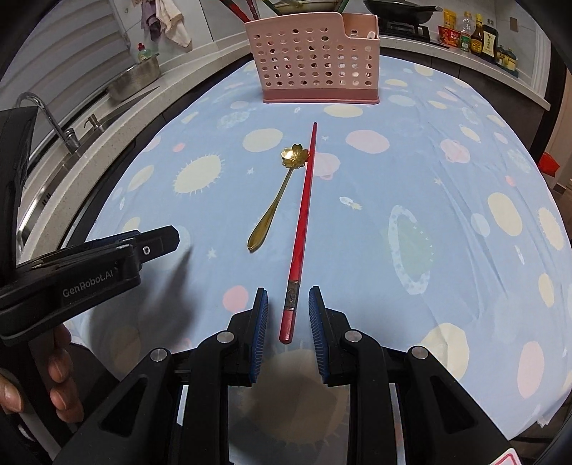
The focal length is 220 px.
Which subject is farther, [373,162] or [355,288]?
[373,162]

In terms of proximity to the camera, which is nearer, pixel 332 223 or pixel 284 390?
pixel 284 390

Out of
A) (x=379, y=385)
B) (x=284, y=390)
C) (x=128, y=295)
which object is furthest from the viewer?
(x=128, y=295)

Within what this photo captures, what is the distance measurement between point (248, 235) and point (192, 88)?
503 millimetres

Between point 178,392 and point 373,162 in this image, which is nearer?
point 178,392

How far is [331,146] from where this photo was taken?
0.709 feet

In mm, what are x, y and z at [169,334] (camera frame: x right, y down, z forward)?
(-87, 70, 138)

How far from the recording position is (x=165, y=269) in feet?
0.555

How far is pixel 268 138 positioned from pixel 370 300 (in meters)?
0.210

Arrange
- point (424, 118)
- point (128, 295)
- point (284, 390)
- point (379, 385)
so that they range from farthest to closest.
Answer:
point (424, 118) → point (128, 295) → point (284, 390) → point (379, 385)

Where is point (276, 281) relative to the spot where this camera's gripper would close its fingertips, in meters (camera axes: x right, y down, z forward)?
(-0.008, -0.009, 0.019)

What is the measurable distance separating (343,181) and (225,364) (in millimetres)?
169

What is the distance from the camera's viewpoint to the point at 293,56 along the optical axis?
22.8 centimetres

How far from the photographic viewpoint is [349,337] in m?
0.076

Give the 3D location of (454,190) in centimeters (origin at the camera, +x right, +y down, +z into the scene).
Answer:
(15.8, -4.7, 16.2)

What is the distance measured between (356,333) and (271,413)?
7.9 cm

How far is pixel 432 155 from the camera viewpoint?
0.190 m

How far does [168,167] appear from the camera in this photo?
0.253 m

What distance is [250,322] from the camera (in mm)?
91

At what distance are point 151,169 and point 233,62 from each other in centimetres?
56.5

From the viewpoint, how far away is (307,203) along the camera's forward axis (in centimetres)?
17.9

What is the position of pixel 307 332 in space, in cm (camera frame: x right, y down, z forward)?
(1.3, 5.6, 12.7)

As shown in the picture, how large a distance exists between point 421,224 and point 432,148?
11.7cm

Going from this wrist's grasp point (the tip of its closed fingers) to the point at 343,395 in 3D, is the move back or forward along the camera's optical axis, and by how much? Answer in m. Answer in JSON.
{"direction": "back", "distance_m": 0.027}

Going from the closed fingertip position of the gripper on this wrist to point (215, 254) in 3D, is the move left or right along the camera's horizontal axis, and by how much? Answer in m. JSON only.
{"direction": "left", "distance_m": 0.058}

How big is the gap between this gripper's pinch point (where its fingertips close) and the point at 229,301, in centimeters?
4.5

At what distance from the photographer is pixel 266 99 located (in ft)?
1.005
